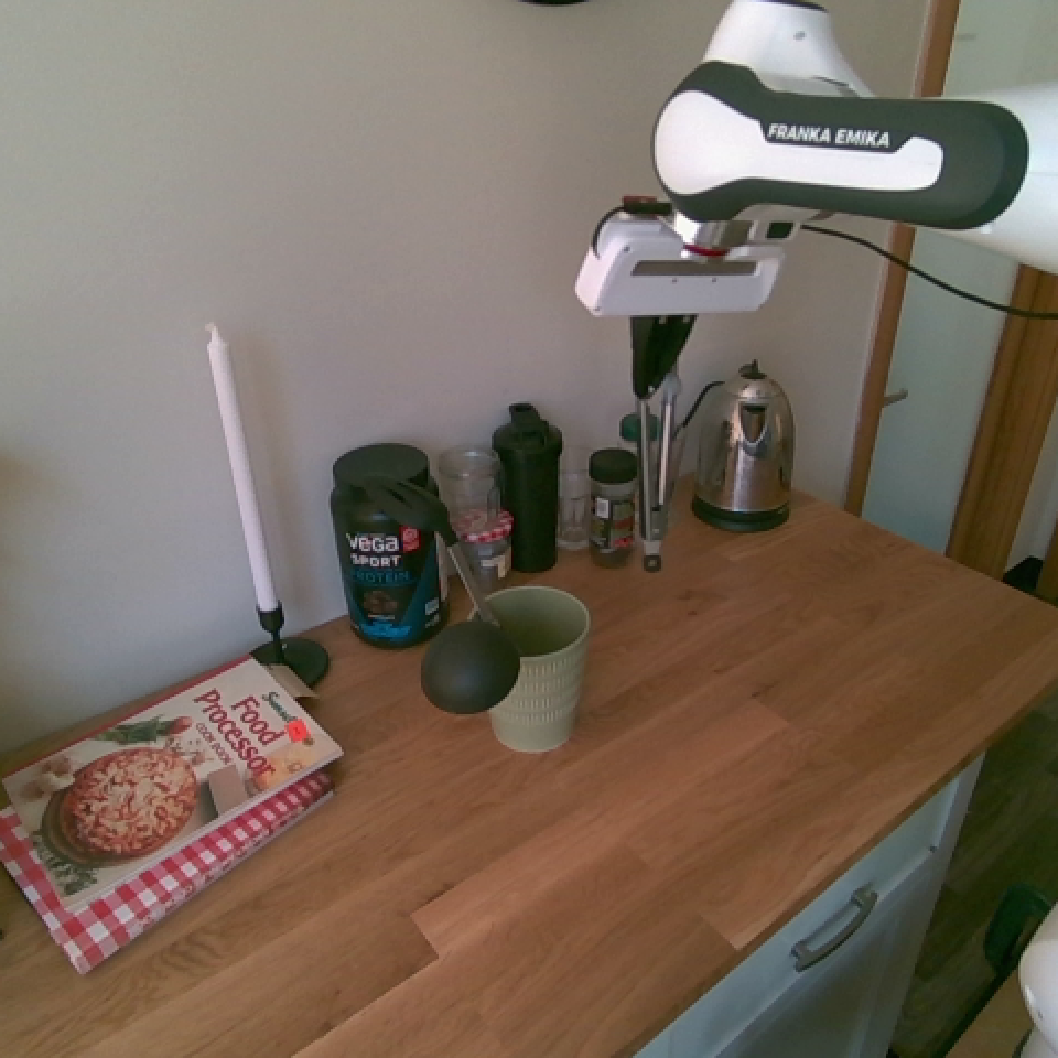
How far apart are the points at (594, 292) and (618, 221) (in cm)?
6.2
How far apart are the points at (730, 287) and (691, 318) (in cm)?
4.5
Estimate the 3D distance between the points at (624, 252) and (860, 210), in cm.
25.3
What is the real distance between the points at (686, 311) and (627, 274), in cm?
9.5
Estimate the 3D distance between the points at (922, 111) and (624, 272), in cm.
30.4
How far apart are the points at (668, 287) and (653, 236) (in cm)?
5.7
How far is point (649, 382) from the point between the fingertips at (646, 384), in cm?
1.8
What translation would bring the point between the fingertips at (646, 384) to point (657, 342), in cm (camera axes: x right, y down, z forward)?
0.4, -3.1, -5.1
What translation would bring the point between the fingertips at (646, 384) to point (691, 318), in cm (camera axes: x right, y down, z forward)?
3.5, -5.3, -5.5
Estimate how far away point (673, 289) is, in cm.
77.8
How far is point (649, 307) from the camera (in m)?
0.781
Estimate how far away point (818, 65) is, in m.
0.620
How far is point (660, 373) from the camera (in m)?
0.857
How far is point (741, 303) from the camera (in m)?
0.825
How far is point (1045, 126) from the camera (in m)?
0.441
